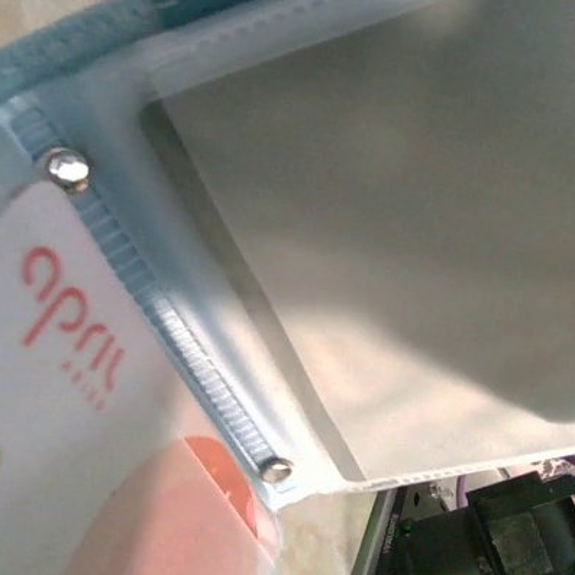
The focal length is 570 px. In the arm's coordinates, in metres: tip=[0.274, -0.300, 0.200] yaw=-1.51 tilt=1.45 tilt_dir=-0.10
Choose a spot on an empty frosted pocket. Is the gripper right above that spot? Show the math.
Empty frosted pocket: pixel (417, 200)
Spot straight below the gripper: (311, 456)
Gap right in the image ~ -0.025 m, ignoring height (the point only appears right of the landing spot because of the viewpoint)
Gap up in the image ~ 0.013 m
Image right, in the arm's axes = (cos(yaw), sin(yaw)) = (cos(-1.51), sin(-1.51)) = (0.061, -0.998)
Image up, in the arm's axes = (-sin(yaw), cos(yaw)) = (0.998, 0.061)
Move = gap right * image right + gap up * image up = -0.025 * (0.061, -0.998) + 0.013 * (0.998, 0.061) = (0.011, 0.026) m
Goal = tip + move = (0.274, -0.300) + (0.011, 0.026) = (0.285, -0.274) m
Length of the move = sqrt(0.011**2 + 0.026**2) = 0.028 m
Lined up (within 0.02 m)? 0.028 >= 0.02, so no
